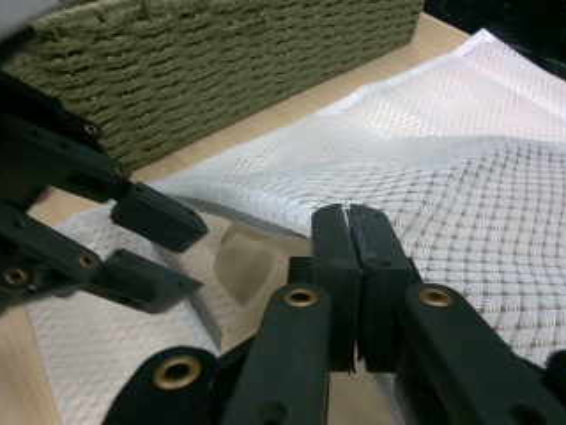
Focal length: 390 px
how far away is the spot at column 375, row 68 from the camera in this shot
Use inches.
I'd estimate 15.4 inches.
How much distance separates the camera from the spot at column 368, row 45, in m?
Its depth is about 0.381 metres.
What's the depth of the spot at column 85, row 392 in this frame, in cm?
It's 20.3 centimetres away.
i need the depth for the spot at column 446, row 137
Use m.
It's 0.319 metres away.
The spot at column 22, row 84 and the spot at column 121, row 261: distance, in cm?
Around 7.8 centimetres.
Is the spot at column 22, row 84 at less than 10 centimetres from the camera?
no
